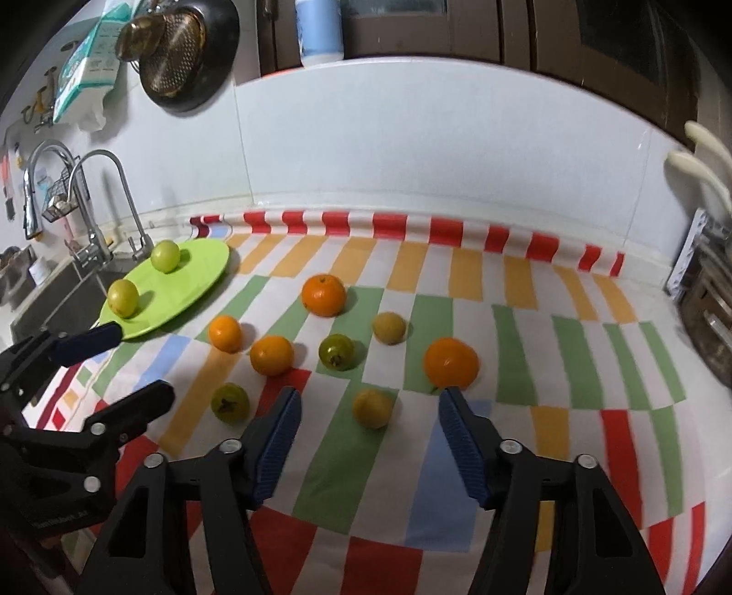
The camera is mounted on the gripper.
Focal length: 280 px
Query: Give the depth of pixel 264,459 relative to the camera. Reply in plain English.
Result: Close to 7.3 cm.
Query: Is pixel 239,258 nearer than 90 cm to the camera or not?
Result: yes
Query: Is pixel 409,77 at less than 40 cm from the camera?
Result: yes
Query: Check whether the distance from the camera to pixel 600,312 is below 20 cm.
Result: no
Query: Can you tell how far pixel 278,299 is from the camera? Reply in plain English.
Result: I'd say 28.9 cm.
